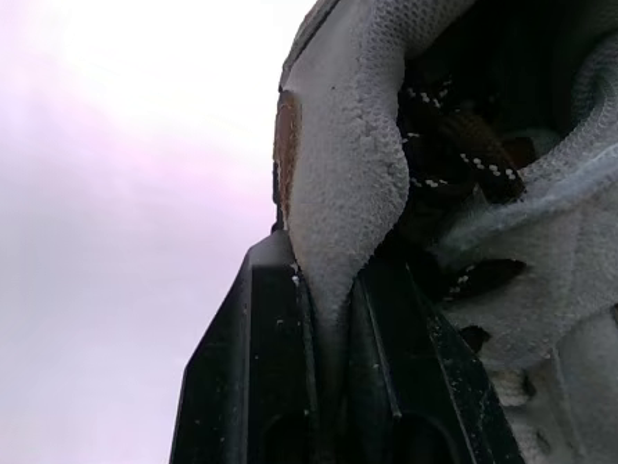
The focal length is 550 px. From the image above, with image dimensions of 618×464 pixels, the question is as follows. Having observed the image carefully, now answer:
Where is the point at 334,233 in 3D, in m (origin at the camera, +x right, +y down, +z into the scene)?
(0.003, 0.000, 0.074)

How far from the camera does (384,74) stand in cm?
7.4

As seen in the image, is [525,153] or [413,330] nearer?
[413,330]

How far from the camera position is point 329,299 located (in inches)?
2.94

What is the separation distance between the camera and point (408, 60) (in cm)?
8.1

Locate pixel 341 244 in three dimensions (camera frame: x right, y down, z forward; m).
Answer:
(0.004, 0.002, 0.074)

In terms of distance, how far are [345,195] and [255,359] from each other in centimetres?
2.4

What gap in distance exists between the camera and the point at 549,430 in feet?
0.322

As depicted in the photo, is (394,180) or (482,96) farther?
(482,96)

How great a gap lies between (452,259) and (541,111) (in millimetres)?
36

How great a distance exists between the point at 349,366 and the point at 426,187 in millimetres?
30

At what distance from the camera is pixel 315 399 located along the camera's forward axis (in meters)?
0.063

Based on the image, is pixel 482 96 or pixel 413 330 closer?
pixel 413 330

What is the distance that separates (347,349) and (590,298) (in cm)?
4.0

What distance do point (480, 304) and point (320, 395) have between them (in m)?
0.031

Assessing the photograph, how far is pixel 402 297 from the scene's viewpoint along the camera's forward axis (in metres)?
0.072

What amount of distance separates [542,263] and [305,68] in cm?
4.7

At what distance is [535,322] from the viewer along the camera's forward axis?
8.8 cm

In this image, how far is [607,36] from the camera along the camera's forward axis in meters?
0.087

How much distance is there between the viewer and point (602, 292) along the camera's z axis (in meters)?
0.088

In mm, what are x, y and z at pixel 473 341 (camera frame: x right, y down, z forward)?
(26, 17, 90)
